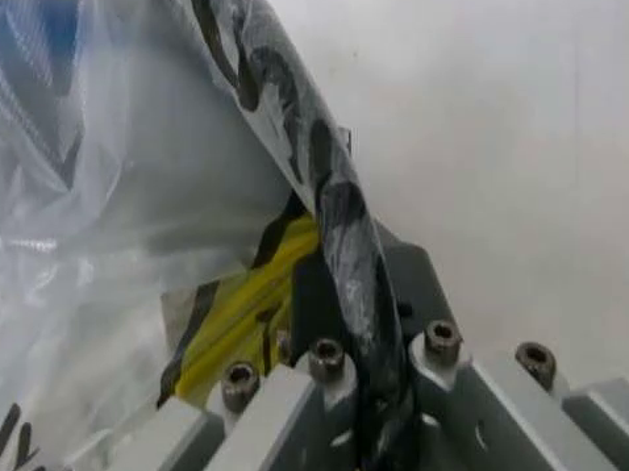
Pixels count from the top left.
Given the surface at (486, 322) and the surface at (394, 59), return the one closer to the camera. Answer: The surface at (394, 59)
How far is the surface at (450, 148) from where the picture was taken? (in meters) Answer: 0.345 meters
What depth would a depth sensor at the camera report for the surface at (458, 209)? (in meters) Answer: 0.372 meters
the depth at the surface at (377, 159)? (in meters) Answer: 0.350 meters
i need the depth for the surface at (494, 198)
(in meters) Answer: 0.366 meters
Find the real distance, not the image one, between the surface at (450, 148) and the surface at (486, 322). (in meters) Answer: 0.161 meters
